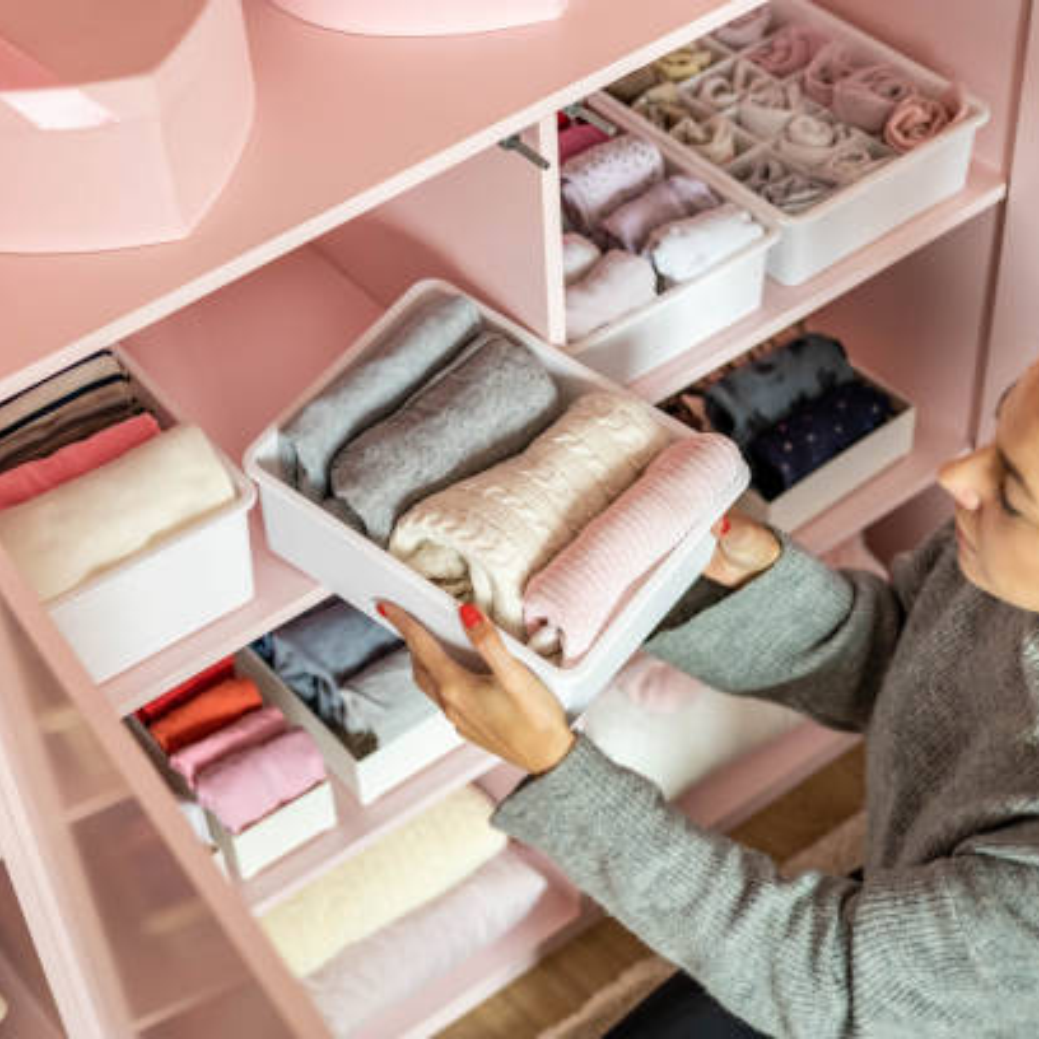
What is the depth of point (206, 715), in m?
1.643
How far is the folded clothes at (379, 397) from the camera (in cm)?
142.7
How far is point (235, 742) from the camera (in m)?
1.618
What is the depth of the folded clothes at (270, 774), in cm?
158.8
